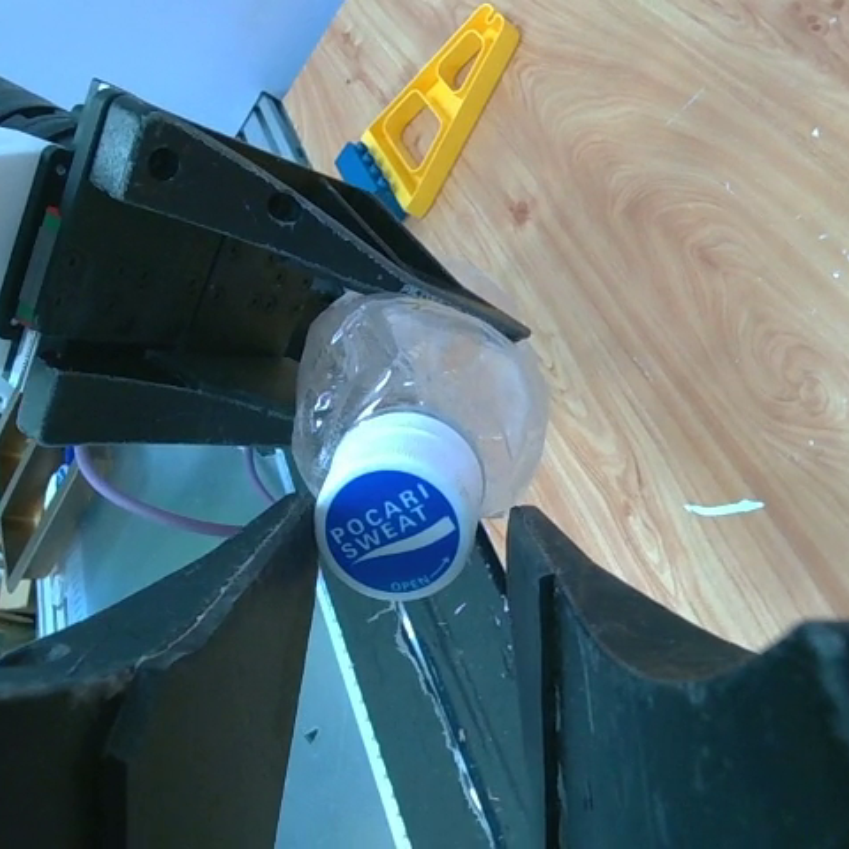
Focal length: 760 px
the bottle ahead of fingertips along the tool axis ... 7 millimetres
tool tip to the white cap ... 17 millimetres
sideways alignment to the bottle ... right: 2 millimetres
